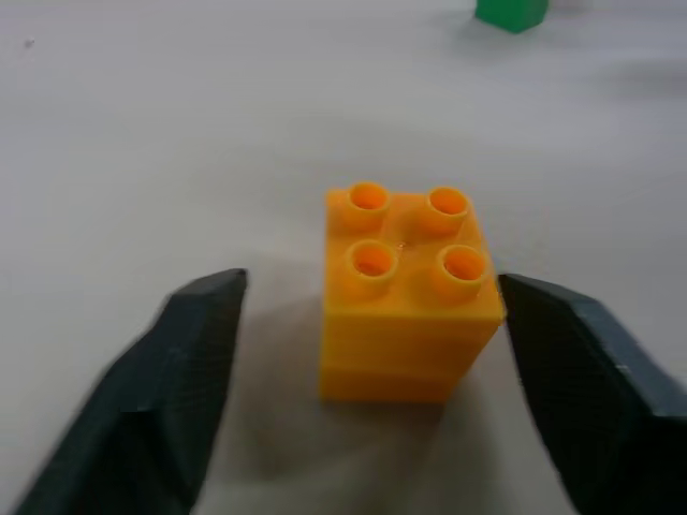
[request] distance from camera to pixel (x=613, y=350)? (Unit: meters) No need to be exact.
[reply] 0.06 meters or so.
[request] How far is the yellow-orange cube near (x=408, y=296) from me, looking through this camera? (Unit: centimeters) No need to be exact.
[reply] About 8 centimeters.
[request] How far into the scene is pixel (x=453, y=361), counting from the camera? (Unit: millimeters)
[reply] 86 millimeters, roughly.
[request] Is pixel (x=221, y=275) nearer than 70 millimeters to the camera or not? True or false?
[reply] false
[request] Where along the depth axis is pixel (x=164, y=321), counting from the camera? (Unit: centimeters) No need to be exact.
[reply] About 7 centimeters from the camera.
